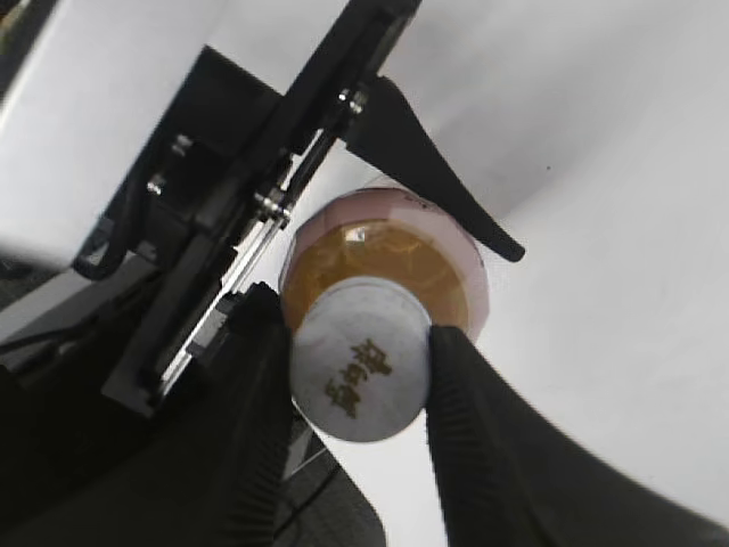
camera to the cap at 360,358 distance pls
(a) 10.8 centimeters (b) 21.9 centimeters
a
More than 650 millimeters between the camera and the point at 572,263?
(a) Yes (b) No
b
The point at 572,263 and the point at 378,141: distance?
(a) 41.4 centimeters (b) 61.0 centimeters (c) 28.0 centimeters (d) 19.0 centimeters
d
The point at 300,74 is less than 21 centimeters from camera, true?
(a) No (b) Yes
b
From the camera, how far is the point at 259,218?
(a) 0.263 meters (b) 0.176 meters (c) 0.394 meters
b
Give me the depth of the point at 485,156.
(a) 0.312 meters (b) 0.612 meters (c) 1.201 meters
a
